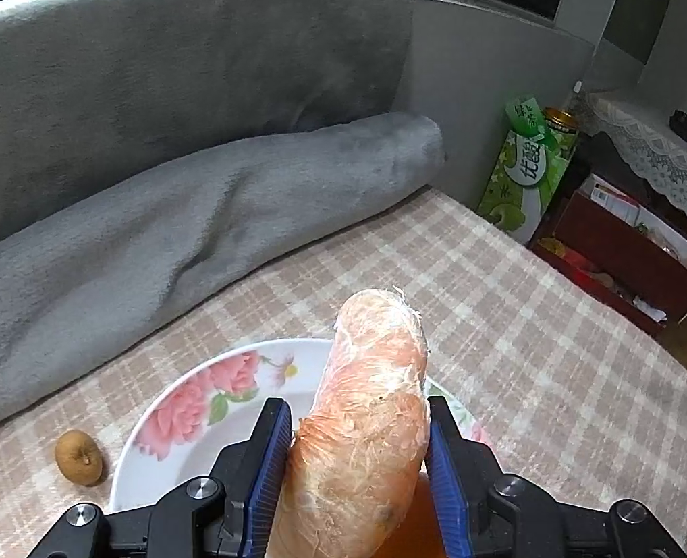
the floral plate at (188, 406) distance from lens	0.18 m.
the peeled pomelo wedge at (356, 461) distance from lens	0.09 m.
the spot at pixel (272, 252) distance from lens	0.29 m.
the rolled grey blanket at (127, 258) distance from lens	0.22 m.
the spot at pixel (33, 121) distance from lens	0.16 m.
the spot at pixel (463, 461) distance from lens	0.09 m.
